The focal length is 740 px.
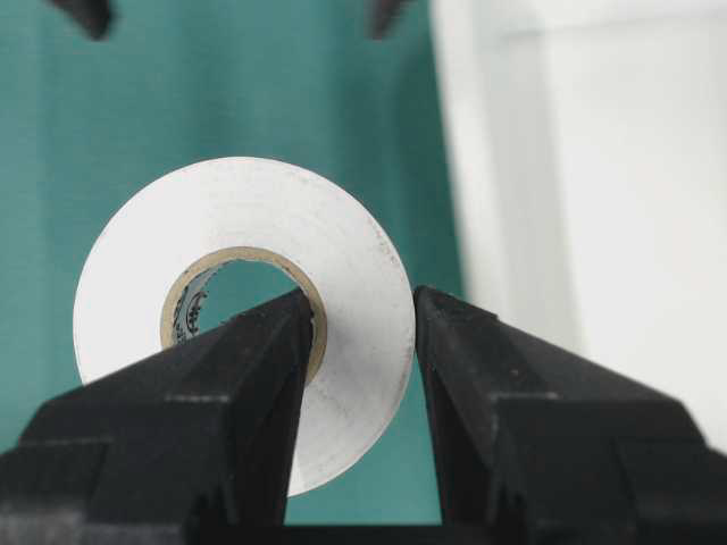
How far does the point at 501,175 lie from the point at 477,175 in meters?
0.017

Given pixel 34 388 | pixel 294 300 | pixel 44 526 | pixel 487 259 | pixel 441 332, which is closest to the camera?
pixel 44 526

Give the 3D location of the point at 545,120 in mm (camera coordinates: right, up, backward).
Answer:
(62, 53, -243)

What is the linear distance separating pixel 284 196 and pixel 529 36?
13.3cm

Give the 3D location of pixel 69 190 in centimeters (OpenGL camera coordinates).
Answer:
(-9.4, 3.0, -23.9)

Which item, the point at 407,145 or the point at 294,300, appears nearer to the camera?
the point at 294,300

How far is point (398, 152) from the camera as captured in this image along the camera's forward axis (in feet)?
0.795

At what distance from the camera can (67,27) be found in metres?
0.242

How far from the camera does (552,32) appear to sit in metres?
0.244

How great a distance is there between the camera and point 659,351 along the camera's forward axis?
0.240 metres

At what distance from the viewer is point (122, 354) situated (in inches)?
6.13

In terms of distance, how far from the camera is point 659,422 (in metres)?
0.081

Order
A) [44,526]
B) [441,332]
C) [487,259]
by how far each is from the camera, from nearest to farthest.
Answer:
[44,526] → [441,332] → [487,259]

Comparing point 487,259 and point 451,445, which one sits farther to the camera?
point 487,259

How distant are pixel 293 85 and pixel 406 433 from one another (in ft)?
0.391

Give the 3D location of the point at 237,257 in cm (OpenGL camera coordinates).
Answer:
(-2.5, 0.5, -15.3)

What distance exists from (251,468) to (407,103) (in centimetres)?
15.9

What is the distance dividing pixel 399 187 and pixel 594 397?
16.1cm

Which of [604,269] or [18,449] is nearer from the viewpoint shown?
[18,449]

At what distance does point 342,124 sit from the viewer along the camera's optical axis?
9.55 inches

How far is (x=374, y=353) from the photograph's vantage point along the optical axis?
0.153 m

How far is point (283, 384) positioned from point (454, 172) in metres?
0.124

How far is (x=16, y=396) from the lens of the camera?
0.773 ft
